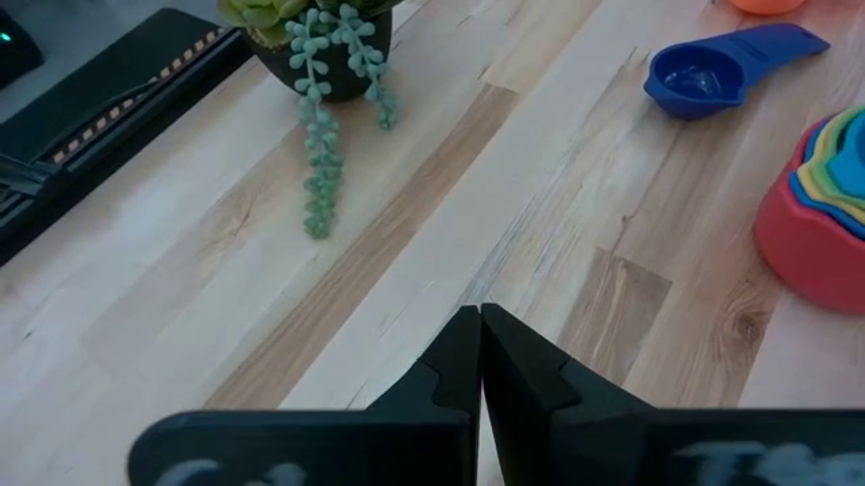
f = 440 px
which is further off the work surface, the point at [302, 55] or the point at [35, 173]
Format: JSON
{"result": "point at [302, 55]"}
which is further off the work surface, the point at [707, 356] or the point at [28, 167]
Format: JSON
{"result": "point at [28, 167]"}
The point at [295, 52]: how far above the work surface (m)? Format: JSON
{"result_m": 0.056}
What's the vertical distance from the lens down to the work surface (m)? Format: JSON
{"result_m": 0.215}
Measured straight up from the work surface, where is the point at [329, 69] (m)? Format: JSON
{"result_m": 0.042}
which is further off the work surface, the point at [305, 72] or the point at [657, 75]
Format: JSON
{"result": "point at [305, 72]"}
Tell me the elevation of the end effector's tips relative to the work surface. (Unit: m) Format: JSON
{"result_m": 0.110}
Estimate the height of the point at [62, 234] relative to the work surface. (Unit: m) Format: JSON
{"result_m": 0.000}
